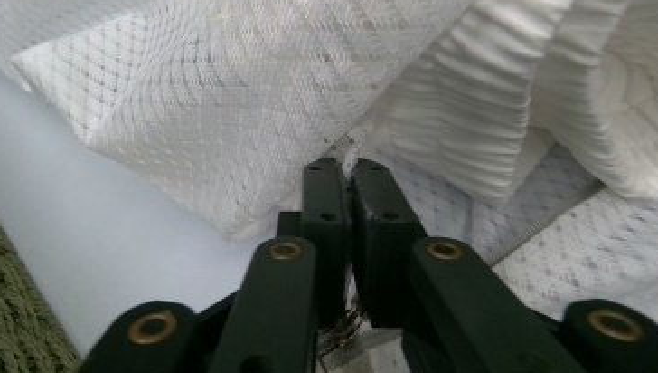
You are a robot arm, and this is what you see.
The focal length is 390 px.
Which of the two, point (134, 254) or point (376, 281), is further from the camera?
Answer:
Point (134, 254).
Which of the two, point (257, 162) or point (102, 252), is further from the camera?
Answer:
Point (102, 252).
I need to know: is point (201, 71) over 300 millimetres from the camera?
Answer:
No.
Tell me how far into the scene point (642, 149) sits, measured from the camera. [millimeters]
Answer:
138 millimetres.
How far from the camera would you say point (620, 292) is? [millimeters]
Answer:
125 millimetres.
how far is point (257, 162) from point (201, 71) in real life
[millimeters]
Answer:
34 millimetres.
